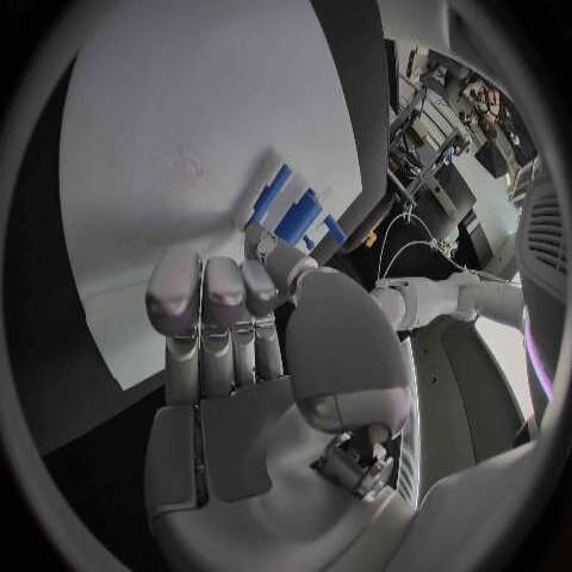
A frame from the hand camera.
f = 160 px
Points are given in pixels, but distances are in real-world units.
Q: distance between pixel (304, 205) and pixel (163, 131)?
Approx. 12.1 cm
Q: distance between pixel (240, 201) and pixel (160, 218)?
Approx. 6.3 cm
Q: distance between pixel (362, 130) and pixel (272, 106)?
Approx. 14.6 cm
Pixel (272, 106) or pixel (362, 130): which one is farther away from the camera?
Pixel (362, 130)
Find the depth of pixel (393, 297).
Approx. 33.2 cm
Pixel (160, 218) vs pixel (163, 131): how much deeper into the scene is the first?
Approx. 3.0 cm
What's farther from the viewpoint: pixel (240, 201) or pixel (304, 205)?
Pixel (304, 205)
